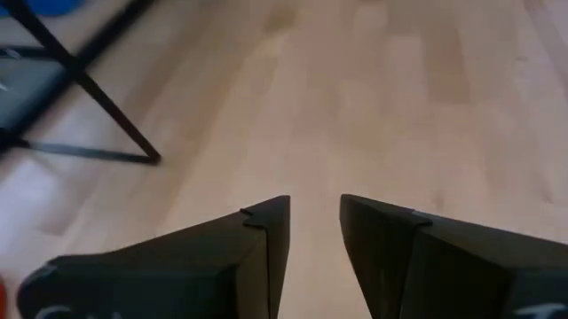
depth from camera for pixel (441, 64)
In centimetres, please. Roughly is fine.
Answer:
40 centimetres
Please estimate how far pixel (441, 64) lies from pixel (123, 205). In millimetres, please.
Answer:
437 millimetres
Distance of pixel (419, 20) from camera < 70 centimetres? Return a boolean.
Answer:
True
